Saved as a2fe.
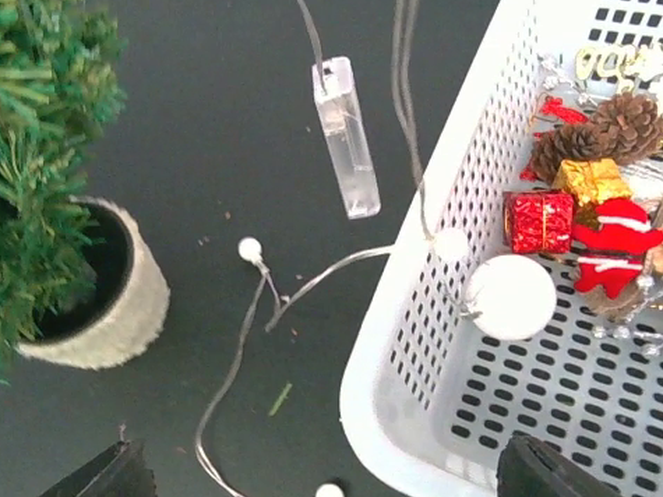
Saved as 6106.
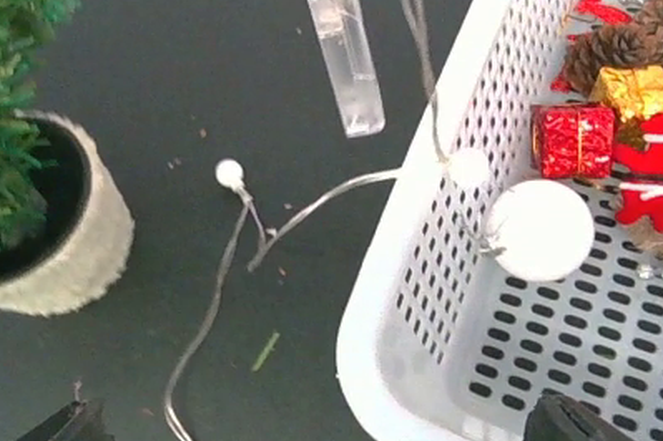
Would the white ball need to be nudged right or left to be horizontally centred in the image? left
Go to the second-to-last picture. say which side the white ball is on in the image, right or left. right
